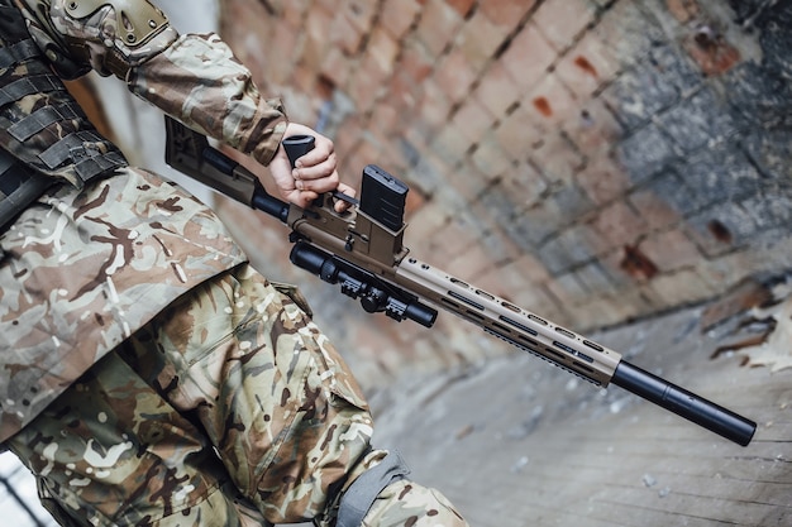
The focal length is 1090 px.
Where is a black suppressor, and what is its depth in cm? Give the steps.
Pixel: (685, 403)
Edge pixels: (616, 370), (753, 435)
Span in pixels = sqrt((753 - 616)^2 + (435 - 370)^2) = 152 px
True span: about 21.9 cm
Depth = focal length * true span / span in pixels = 1090 * 21.9 / 152 = 157.0 cm
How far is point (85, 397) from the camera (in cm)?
145.6
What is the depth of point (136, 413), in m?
1.47
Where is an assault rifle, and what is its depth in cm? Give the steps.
Pixel: (414, 279)
Edge pixels: (171, 143), (748, 441)
Span in pixels = sqrt((748 - 171)^2 + (441 - 143)^2) = 649 px
True span: about 97.4 cm
Depth = focal length * true span / span in pixels = 1090 * 97.4 / 649 = 163.6 cm
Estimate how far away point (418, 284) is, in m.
1.64
